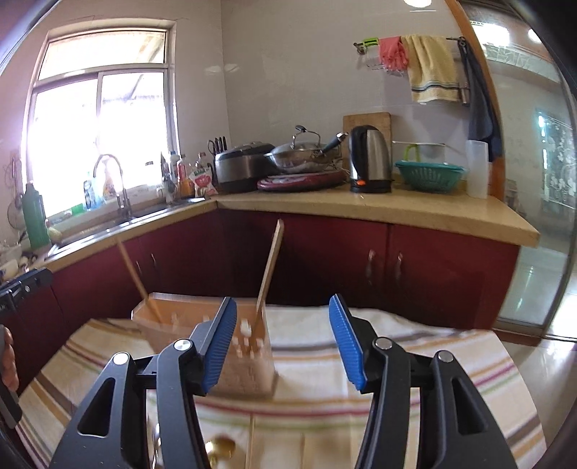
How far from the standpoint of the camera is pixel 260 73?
119.0cm

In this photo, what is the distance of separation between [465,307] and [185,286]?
1015mm

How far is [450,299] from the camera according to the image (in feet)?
1.49

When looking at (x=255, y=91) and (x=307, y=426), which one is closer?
(x=307, y=426)

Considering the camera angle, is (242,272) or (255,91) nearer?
(242,272)

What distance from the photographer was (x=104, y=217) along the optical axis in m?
0.98

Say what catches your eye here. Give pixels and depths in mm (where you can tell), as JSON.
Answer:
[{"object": "golden spoon", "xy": [222, 449]}, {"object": "chopsticks", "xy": [269, 267], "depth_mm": 246}, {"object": "chopstick", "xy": [250, 444]}]

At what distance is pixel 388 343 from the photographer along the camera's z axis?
73 millimetres

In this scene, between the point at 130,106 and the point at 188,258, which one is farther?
the point at 130,106

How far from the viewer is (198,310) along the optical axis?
28.5cm

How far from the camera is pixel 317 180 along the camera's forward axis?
0.81 meters

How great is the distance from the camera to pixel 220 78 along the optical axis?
4.514ft

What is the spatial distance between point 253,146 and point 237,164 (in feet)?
0.41

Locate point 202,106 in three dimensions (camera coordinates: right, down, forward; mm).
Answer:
(-593, -1062, 1342)

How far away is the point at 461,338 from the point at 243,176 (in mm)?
1027

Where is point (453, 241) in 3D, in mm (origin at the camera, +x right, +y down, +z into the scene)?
(409, -13, 408)

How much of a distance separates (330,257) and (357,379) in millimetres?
605

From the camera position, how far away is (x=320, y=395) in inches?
10.45
